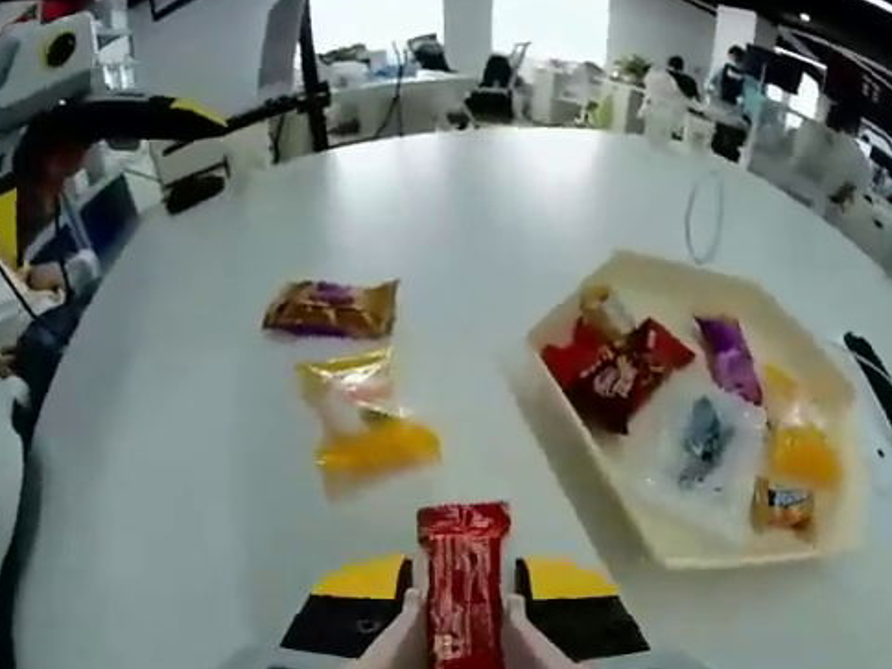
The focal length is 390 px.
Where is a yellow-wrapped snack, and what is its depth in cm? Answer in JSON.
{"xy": [375, 437], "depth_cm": 16.1}
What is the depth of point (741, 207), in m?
0.428
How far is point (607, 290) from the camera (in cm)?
21.6
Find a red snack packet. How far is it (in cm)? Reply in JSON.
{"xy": [461, 537], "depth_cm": 13.5}
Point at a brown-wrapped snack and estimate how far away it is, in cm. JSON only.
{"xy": [308, 306], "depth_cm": 21.5}
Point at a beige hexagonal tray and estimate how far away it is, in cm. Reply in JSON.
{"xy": [666, 290], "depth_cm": 23.1}
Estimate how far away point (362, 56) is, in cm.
183.1
